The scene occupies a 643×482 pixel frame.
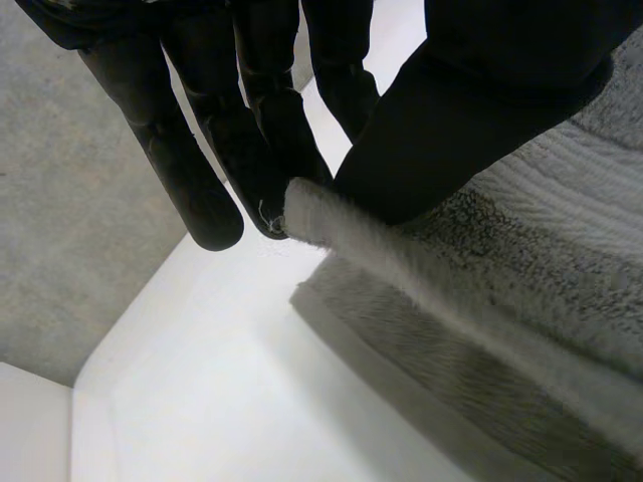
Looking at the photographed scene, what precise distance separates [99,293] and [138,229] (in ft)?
0.345

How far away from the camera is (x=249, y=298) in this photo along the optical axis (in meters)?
0.357

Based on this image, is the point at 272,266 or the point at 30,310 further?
the point at 30,310

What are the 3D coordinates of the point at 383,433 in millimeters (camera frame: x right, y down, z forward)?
(30, 92, 191)

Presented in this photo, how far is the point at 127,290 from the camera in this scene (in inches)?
22.60

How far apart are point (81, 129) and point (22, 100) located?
66 millimetres

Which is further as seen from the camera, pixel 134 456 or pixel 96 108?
pixel 96 108

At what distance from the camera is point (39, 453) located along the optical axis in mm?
400

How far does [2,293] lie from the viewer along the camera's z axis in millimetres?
499

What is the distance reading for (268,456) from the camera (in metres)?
0.228

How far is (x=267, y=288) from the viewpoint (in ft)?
1.138

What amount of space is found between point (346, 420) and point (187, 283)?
0.327 meters

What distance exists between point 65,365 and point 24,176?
0.262 metres

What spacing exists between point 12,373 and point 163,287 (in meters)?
0.207

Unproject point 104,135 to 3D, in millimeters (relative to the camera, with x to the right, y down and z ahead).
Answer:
(-291, -146, 523)

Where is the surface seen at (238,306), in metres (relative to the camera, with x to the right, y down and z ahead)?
(-0.077, 0.057, 0.361)

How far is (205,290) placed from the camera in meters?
0.429

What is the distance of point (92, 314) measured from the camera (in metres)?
0.557

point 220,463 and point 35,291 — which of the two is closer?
point 220,463

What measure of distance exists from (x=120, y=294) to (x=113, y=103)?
0.872ft

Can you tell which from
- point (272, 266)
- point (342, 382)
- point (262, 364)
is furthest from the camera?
point (272, 266)

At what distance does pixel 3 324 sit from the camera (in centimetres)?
50.5

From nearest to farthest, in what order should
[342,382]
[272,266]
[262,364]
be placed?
1. [342,382]
2. [262,364]
3. [272,266]
